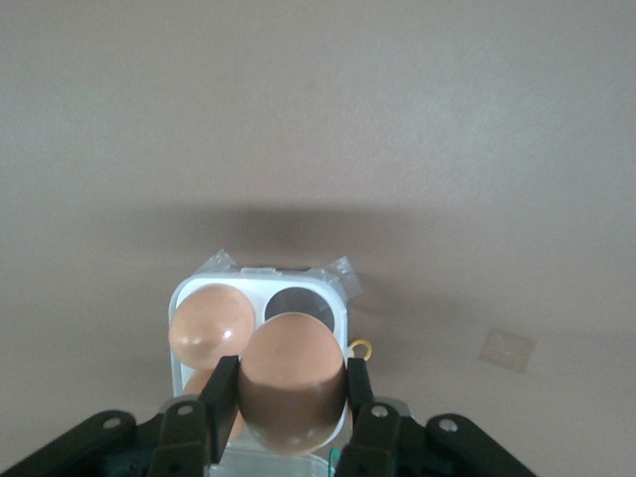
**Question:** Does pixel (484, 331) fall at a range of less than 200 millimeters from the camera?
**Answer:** nope

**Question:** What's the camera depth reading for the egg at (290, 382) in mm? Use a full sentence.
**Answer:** The egg at (290, 382) lies at roughly 137 millimeters from the camera.

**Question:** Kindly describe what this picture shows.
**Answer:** A black two-jawed gripper has a brown egg between its jaws, above a white carton that contains other eggs and rests on a plain, pale surface.

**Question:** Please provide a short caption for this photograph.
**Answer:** Robotic gripper with egg above carton

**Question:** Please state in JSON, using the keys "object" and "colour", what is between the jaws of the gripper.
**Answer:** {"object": "egg", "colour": "brown"}

